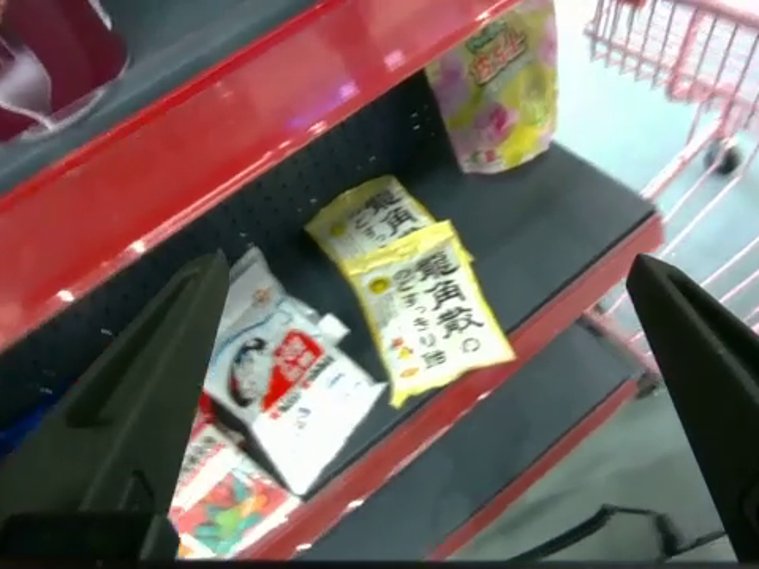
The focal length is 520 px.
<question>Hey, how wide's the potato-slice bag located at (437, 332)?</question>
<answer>12.6 centimeters</answer>
